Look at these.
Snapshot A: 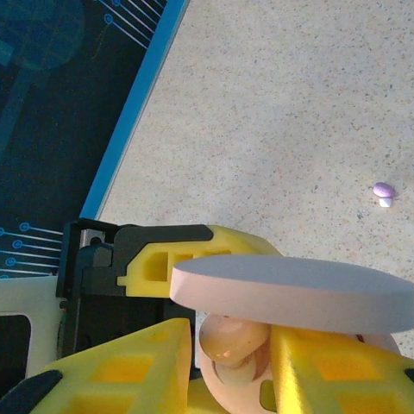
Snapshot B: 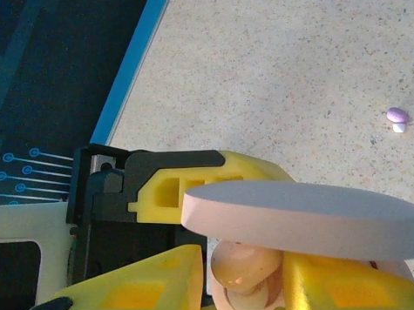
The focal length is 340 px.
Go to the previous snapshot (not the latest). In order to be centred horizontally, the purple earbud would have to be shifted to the left.
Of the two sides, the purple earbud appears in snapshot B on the right.
